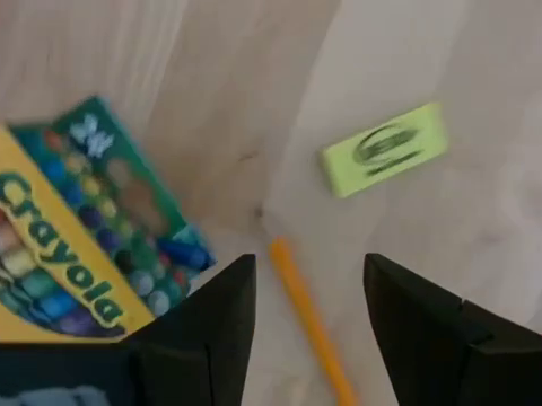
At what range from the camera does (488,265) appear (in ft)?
0.522

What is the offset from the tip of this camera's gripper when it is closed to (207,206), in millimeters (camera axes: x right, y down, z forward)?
(-34, -18, 24)

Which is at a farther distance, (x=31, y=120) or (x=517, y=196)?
(x=517, y=196)

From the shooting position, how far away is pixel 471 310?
0.226ft

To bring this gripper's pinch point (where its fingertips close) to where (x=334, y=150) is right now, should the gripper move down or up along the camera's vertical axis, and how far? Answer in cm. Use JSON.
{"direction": "up", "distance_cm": 3.8}

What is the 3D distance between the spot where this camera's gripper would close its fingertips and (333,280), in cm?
4.2

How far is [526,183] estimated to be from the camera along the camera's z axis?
0.155 metres

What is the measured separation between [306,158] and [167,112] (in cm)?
5.2

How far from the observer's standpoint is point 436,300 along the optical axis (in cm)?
7.3

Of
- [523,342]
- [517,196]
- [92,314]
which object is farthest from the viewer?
[517,196]

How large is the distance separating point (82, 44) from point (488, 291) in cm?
18.7

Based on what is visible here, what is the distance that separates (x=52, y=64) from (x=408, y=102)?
124 mm

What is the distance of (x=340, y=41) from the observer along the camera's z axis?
0.130 meters

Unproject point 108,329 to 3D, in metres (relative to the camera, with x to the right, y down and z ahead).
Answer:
(-0.047, 0.037, 0.105)

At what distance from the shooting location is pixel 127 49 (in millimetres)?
119

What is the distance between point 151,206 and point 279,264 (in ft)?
0.170

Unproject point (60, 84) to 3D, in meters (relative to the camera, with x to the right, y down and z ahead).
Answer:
(-0.068, -0.038, 0.117)

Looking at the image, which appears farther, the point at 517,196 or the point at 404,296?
the point at 517,196

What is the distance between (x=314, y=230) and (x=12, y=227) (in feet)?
0.317

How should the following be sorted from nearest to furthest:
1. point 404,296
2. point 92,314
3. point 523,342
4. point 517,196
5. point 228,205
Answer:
point 523,342
point 404,296
point 92,314
point 228,205
point 517,196

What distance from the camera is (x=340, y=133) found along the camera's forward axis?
0.448ft

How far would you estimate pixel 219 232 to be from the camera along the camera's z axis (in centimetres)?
13.5

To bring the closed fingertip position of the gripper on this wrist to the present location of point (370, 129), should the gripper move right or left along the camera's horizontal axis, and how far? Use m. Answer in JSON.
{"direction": "right", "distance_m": 0.027}

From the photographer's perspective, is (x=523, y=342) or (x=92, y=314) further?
(x=92, y=314)

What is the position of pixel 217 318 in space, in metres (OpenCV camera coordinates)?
(-0.010, 0.021, 0.066)

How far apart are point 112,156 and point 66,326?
0.054 meters

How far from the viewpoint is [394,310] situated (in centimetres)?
8.4
